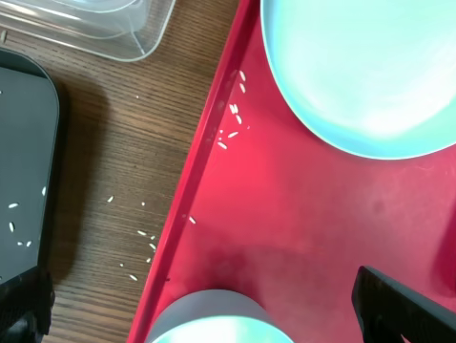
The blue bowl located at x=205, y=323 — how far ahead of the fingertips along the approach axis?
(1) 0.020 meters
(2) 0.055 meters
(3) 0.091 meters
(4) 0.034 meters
(2) 0.055 meters
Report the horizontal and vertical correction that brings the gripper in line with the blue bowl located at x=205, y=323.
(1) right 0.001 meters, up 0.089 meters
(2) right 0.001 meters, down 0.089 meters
(2) right 0.001 meters, down 0.089 meters
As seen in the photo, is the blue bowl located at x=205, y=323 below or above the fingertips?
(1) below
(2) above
(1) below
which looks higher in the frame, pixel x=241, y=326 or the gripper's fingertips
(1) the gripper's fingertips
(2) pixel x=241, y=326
(1) the gripper's fingertips
